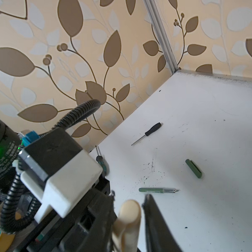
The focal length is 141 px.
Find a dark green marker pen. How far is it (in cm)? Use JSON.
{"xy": [158, 190], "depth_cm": 40.5}
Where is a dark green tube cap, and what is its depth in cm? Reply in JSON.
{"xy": [193, 168], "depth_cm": 38.8}
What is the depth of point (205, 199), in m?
0.336
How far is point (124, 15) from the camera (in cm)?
64.7
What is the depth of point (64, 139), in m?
0.101
